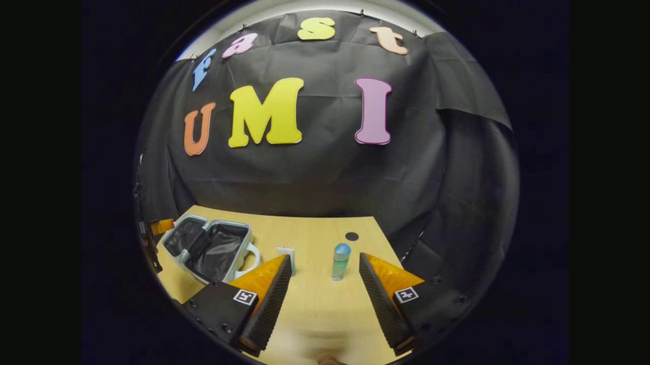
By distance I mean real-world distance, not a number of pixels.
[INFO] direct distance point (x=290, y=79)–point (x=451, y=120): 81.0 cm
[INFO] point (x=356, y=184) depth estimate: 73.3 cm
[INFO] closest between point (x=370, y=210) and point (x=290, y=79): point (x=290, y=79)
